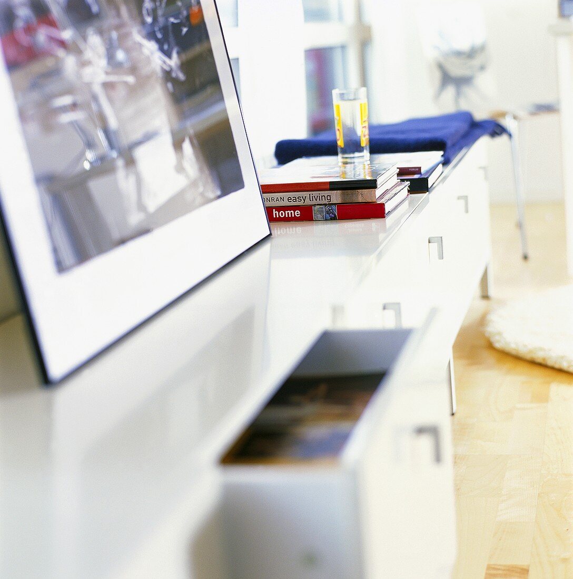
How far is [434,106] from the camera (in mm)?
4027

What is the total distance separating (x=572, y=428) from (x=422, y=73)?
2937 mm

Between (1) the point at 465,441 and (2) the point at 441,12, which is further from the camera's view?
(2) the point at 441,12

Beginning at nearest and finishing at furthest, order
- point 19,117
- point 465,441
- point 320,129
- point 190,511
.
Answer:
point 190,511, point 19,117, point 465,441, point 320,129

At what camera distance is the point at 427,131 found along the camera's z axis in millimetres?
1903

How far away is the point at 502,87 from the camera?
4.00m

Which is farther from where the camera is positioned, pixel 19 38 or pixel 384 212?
pixel 384 212

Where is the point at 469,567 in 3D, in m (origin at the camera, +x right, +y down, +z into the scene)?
(0.25, 0.38, 1.12)

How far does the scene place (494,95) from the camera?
3.60m

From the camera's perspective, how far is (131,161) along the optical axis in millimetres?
872

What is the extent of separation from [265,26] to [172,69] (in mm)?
1111

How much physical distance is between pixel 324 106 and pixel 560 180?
1.27 metres

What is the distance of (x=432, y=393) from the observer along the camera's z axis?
2.59 feet

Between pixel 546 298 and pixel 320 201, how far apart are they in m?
1.23

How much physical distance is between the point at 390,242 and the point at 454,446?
58 cm

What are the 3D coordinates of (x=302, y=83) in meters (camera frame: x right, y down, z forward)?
(0.04, -0.59, 2.31)

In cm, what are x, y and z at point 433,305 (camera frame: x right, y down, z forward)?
(23, 2, 127)

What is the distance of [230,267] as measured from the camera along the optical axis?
103 cm

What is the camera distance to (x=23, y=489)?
0.53m

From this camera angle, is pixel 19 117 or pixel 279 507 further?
pixel 19 117

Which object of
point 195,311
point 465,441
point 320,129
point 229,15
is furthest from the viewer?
point 320,129

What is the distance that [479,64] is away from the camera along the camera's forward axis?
3.57 metres

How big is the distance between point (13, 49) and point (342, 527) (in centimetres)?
49
